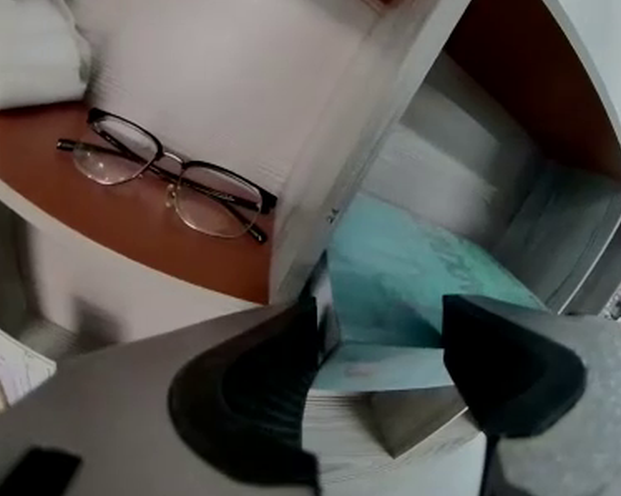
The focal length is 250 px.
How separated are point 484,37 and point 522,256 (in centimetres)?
28.1

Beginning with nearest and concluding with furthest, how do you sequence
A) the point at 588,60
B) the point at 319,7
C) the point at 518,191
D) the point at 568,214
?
the point at 588,60
the point at 319,7
the point at 568,214
the point at 518,191

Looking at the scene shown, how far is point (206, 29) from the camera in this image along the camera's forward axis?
0.490ft

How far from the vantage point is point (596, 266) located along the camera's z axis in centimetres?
29.3

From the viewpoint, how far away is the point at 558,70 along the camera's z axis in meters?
0.083

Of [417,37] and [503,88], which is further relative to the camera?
[503,88]

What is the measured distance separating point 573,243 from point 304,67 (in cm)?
35.1

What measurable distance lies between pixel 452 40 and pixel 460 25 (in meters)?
0.029

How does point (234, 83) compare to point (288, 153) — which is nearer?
point (234, 83)

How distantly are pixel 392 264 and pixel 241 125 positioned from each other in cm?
16.6

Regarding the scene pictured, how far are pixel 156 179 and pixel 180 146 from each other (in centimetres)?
6.3

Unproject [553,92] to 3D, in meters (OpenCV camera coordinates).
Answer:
(0.183, -0.111, 0.107)

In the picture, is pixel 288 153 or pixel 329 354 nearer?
pixel 329 354

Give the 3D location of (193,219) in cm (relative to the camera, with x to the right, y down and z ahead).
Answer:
(-6.9, -1.4, 14.8)

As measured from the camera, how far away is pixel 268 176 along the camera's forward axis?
223 millimetres

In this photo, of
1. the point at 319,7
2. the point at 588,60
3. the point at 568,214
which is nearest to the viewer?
the point at 588,60

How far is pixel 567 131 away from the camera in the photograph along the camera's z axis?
0.466 feet

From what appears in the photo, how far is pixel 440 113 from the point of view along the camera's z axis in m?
0.197

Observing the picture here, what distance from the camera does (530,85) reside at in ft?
0.397

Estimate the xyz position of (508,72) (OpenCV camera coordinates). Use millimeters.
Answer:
(156, -136, 125)

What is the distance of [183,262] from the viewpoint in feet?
0.412

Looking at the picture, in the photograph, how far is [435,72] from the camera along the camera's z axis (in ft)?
0.567

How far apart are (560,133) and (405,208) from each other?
0.626 ft
